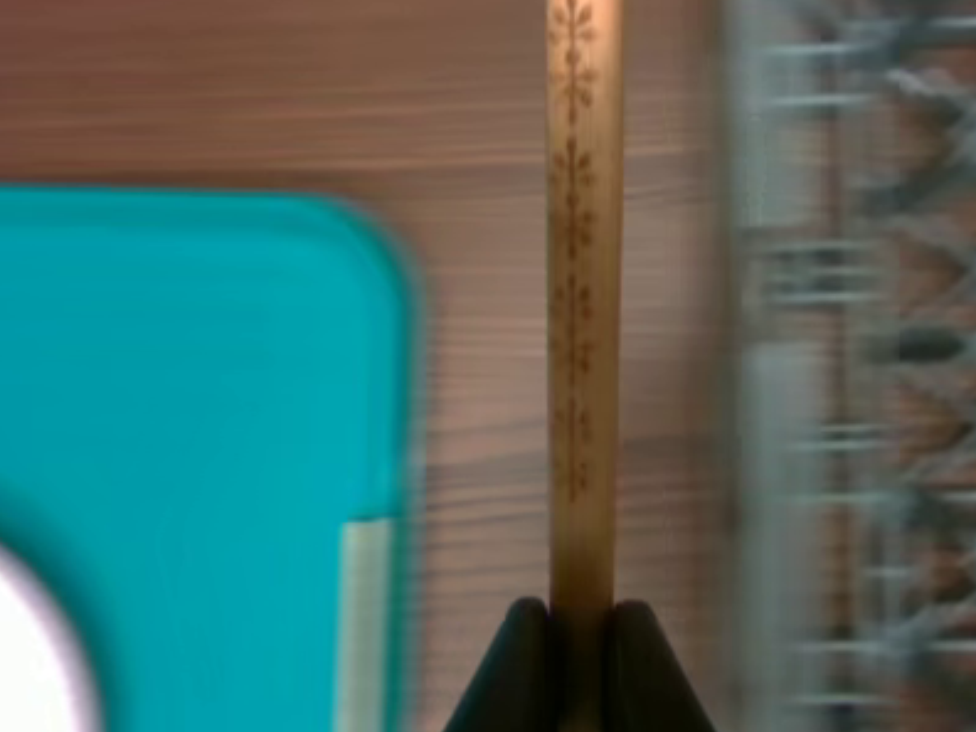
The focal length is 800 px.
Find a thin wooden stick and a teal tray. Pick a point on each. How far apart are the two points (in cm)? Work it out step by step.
Thin wooden stick: pixel (587, 119), depth ≈ 7.4 cm
Teal tray: pixel (104, 366), depth ≈ 32.1 cm
Gap in the image plane ≈ 19.4 cm
Depth gap = 32.1 − 7.4 = 24.7 cm
Straight-line distance = √(gap in the image plane² + depth gap²) = √(19.4² + 24.7²) = 31.4 cm
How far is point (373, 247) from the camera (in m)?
0.310
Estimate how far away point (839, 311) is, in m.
0.289
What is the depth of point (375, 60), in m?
0.314
